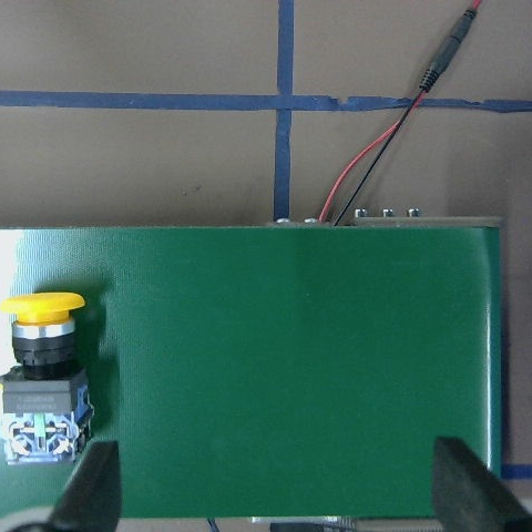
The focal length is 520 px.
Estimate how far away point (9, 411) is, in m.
0.251
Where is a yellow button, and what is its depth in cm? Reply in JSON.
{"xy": [47, 307], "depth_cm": 25.1}
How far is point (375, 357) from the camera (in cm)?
27.0
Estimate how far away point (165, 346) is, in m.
0.270
